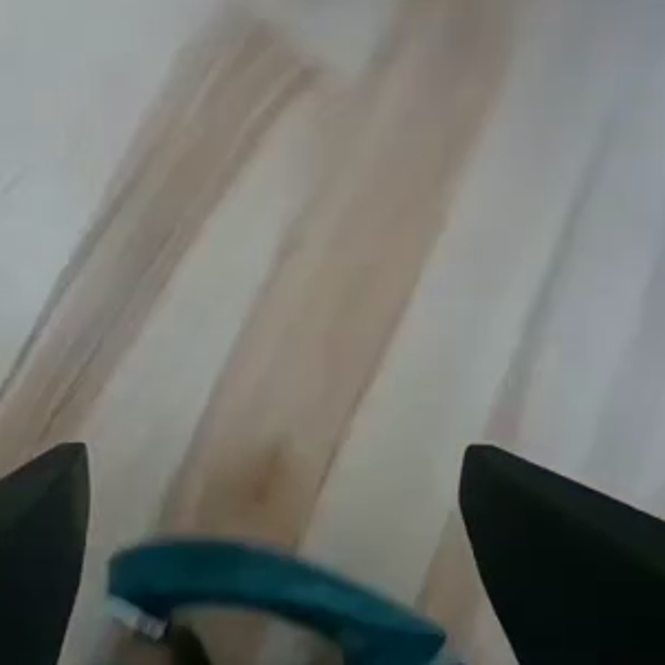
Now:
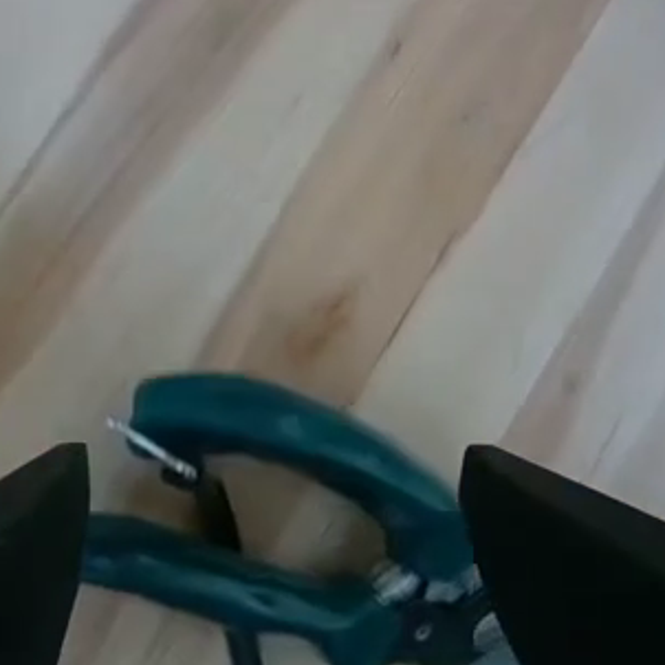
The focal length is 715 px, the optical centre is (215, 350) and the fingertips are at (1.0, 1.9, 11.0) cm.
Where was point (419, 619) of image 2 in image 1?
out of view
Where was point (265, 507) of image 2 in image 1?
[233, 647]
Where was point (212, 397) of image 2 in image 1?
[174, 558]
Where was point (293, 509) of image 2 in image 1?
[259, 645]
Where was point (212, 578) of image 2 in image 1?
out of view
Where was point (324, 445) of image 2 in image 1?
[278, 585]
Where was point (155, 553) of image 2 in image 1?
out of view
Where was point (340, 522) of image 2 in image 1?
[302, 649]
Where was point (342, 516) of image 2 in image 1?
[303, 643]
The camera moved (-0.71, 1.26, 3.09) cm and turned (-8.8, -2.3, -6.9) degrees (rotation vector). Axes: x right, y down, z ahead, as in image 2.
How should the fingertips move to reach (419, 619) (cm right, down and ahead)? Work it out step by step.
Match in image 1: out of view, so can't triangulate
Estimated depth: about 15.7 cm
Right of the camera = (x - centre x) * depth / focal length = (419 - 215) * 15.7 / 715 = 4.5 cm
Down from the camera = (y - centre y) * depth / focal length = (619 - 350) * 15.7 / 715 = 5.9 cm
From the fingertips = (right, down, depth) - fingertips = (4.5, 5.9, 15.7) - (1.0, 1.9, 11.0) = (3.5, 4.0, 4.7) cm
Between the fingers? no
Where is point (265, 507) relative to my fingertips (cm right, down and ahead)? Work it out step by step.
Match in image 1: (233, 647)
Lens distortion: small
With the camera's turn undone = (233, 647) rotated by (8.8, 2.3, 6.9) degrees = (232, 527)
Parallax in x = 232 - 265 = -33 px
Pixels from centre = 232 - 215 = 17 px
Depth = (focal length * move right - pixels from centre * move ahead) / parallax = (715 * (-0.71) - 17 * 3.09) / (-33) = (-507.65 - 52.53) / (-33) = -560.18 / (-33) = 17.0 cm
Right of the camera = (x - centre x) * depth / focal length = (265 - 215) * 17.0 / 715 = 1.2 cm
Down from the camera = (y - centre y) * depth / focal length = (507 - 350) * 17.0 / 715 = 3.7 cm
From the fingertips = (right, down, depth) - fingertips = (1.2, 3.7, 17.0) - (1.0, 1.9, 11.0) = (0.2, 1.8, 6.0) cm
Between the fingers? no
